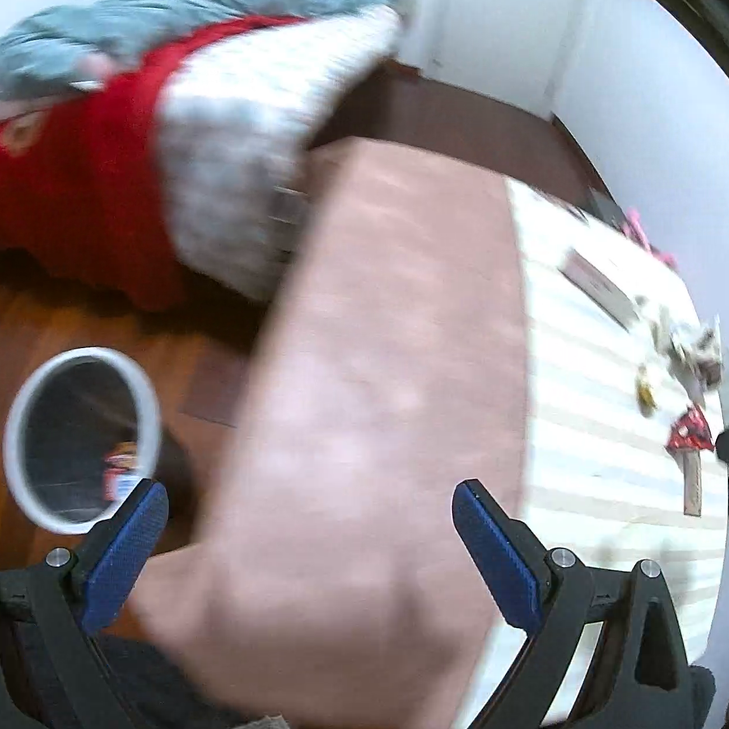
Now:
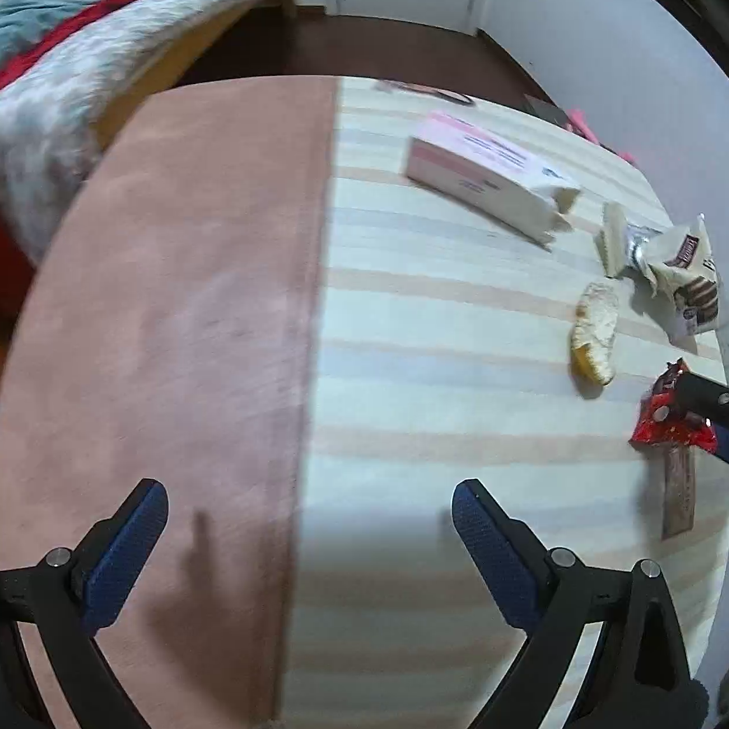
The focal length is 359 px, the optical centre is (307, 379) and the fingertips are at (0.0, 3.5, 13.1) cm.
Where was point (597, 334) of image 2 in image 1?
[651, 381]
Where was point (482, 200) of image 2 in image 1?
[599, 296]
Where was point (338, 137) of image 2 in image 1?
[520, 230]
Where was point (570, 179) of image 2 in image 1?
[644, 290]
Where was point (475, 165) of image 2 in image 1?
[602, 275]
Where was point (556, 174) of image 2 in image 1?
[639, 286]
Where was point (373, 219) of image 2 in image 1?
[548, 295]
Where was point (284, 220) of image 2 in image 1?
[503, 279]
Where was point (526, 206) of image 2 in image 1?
[622, 304]
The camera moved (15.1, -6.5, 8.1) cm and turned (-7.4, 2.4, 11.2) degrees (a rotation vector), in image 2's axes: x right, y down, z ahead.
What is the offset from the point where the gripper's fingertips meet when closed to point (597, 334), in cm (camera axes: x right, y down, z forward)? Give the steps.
Match in image 1: (651, 381)
Lens distortion: too large to triangulate
Depth ≈ 15.4 cm
Right of the camera ≈ 16.5 cm
Down from the camera ≈ -2.5 cm
From the fingertips = (right, down, depth) - fingertips = (16.5, -2.5, 15.4) - (0.0, 3.5, 13.1) = (16.5, -6.0, 2.3) cm
Between the fingers? no
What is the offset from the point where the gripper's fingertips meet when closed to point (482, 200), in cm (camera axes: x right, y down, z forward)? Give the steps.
Match in image 1: (599, 296)
Lens distortion: too large to triangulate
Depth ≈ 18.0 cm
Right of the camera ≈ 10.6 cm
Down from the camera ≈ -10.8 cm
From the fingertips = (right, down, depth) - fingertips = (10.6, -10.8, 18.0) - (0.0, 3.5, 13.1) = (10.6, -14.3, 4.9) cm
Between the fingers? no
